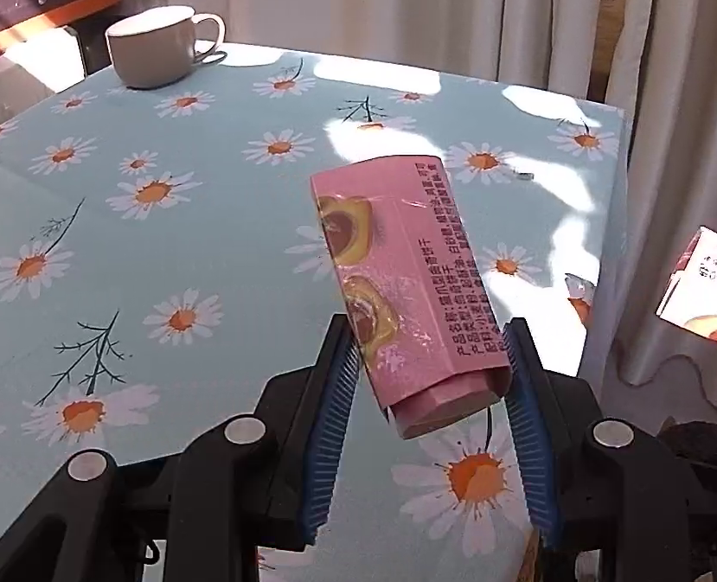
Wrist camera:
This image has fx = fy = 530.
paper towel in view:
no
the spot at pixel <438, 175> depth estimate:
4.9 inches
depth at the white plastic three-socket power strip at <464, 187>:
not in this picture
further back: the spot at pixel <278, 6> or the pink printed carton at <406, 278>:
the spot at pixel <278, 6>
